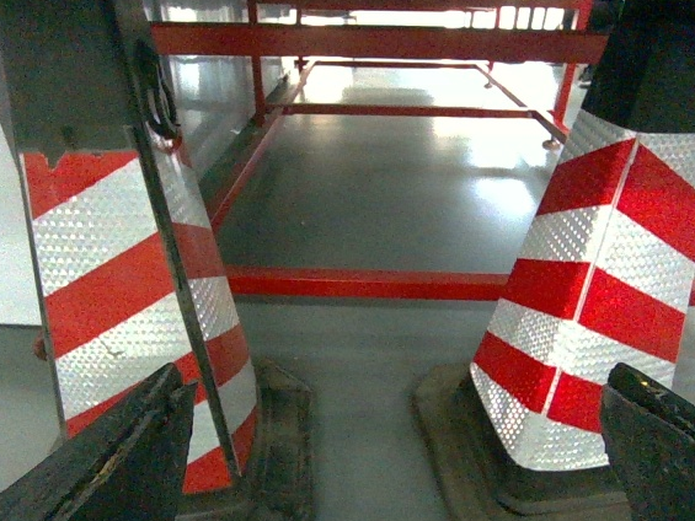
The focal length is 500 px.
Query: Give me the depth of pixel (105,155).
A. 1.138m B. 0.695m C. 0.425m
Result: C
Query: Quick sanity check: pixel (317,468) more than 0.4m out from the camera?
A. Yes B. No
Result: A
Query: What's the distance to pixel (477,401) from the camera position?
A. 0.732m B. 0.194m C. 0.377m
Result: A
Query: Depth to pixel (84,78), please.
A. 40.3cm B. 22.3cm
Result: A
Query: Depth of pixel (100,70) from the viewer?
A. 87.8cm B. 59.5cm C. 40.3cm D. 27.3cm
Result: C
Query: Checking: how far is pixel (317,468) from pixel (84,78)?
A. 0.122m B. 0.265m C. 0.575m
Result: C
